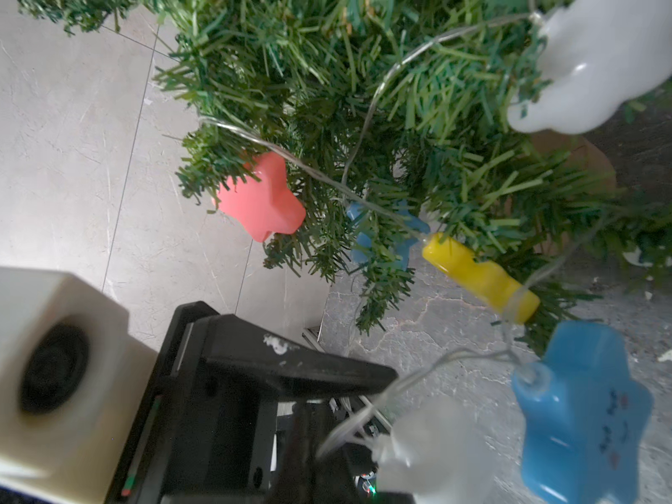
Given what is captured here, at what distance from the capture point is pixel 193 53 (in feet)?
0.375

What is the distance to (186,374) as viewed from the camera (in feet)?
0.348

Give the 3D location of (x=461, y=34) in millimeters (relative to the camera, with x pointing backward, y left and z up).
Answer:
(-110, -47, 77)

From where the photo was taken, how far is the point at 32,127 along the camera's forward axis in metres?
0.425

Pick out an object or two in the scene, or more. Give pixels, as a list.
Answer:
- blue star lamp (579, 415)
- frosted white star lamp (431, 445)
- string light (261, 199)

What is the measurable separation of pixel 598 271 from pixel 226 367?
28.8 cm

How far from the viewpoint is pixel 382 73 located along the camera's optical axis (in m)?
0.127

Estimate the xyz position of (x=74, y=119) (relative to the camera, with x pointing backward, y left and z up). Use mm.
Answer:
(-447, 442, 208)

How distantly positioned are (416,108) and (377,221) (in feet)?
0.203

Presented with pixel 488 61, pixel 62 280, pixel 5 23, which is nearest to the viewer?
pixel 62 280

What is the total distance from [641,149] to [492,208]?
0.647ft

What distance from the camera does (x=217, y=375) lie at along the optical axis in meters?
0.110

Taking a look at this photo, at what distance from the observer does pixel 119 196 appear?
48.8 cm

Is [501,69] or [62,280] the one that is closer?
[62,280]

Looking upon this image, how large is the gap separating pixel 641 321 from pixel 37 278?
0.331 metres

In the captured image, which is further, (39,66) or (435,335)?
(39,66)

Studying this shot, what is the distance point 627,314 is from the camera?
0.222 metres

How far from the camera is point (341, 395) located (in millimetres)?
107
